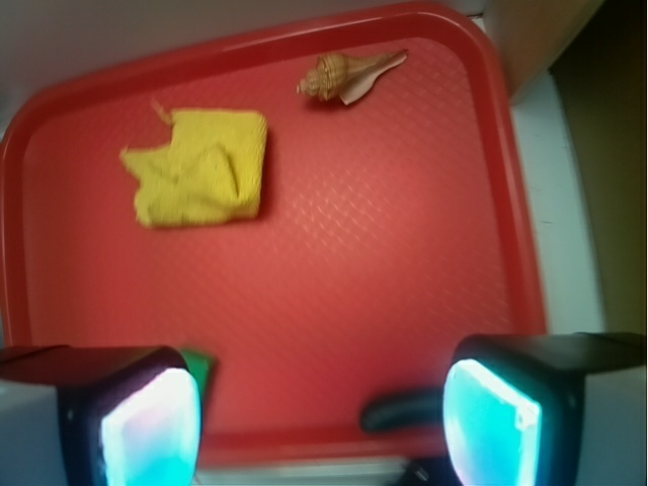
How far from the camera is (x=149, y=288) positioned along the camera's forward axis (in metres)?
0.251

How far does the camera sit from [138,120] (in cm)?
26.0

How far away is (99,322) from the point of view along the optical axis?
254mm

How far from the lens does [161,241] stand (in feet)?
0.827

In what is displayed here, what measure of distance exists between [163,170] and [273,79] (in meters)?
0.108

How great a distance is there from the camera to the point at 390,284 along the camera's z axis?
233 millimetres

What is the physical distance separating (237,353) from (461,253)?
174 millimetres

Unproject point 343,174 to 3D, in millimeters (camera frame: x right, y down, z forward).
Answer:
(26, -53, 240)

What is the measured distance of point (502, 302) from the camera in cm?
22.4

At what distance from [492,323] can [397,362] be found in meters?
0.070

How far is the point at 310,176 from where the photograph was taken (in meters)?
0.242

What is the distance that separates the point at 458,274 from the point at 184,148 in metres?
0.217

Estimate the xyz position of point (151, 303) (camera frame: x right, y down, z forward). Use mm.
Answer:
(-119, 42, 250)

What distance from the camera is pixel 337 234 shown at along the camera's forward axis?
23.8 cm

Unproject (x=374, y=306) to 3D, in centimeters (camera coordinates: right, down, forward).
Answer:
(4.6, 4.1, 23.4)

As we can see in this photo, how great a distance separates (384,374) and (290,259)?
10.3 centimetres

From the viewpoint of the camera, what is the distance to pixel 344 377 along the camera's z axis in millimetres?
233

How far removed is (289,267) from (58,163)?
216 millimetres
